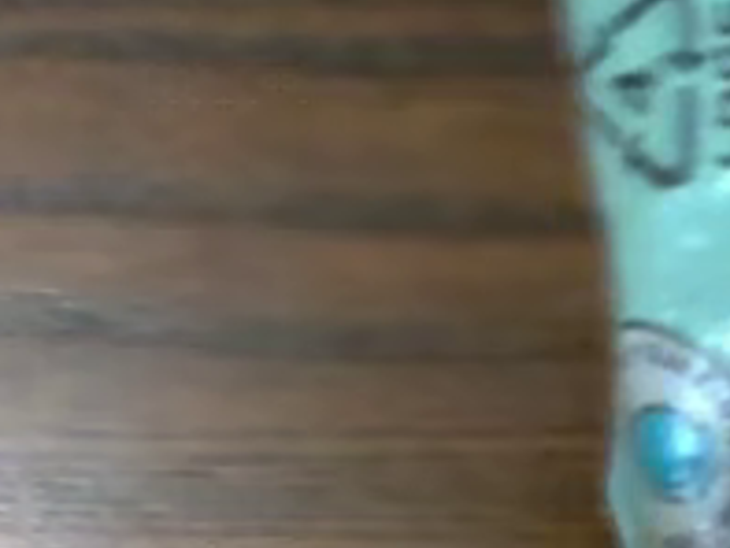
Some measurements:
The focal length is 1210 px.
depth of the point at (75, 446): 0.101 meters
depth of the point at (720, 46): 0.068 meters
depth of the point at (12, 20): 0.092 meters
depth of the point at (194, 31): 0.088 meters
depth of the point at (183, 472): 0.098 meters
